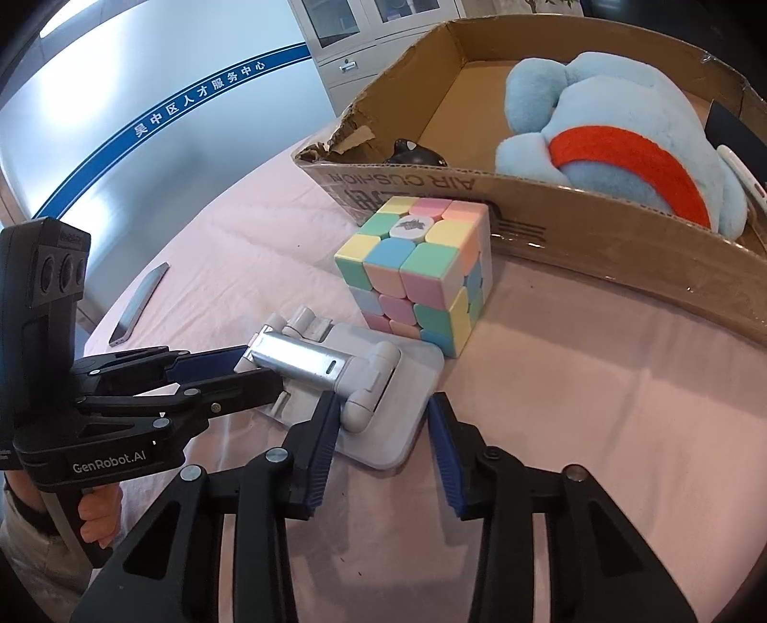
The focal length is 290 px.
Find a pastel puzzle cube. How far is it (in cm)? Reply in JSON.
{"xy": [416, 269], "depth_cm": 11.0}
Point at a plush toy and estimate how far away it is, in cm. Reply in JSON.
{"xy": [574, 145], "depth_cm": 9.7}
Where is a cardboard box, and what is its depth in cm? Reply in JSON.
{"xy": [440, 96], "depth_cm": 26.6}
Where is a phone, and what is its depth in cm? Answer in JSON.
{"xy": [142, 295], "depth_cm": 33.0}
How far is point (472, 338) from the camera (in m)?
0.15
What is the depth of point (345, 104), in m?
1.19
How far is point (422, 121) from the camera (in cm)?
25.3
